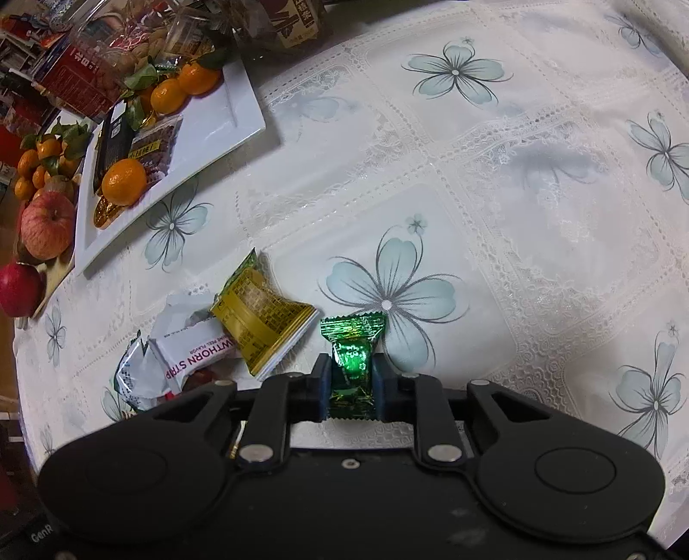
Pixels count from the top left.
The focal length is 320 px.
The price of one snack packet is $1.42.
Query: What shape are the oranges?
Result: Round, like small balls.
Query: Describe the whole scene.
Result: A black gripper is holding a shiny green wrapped item over a table with a white floral tablecloth. Other small wrapped snacks lie beside it, and a white plate with oranges and packets sits toward the upper left. More fruit, including apples, is at the left edge.
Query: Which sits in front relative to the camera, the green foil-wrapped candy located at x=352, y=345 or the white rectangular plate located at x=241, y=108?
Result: From the camera's viewpoint, the closer of the green foil-wrapped candy located at x=352, y=345 and the white rectangular plate located at x=241, y=108 is the green foil-wrapped candy.
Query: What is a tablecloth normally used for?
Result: It is used to cover and protect a table and make it look nice.
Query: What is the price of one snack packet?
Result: One snack packet costs $1.42.
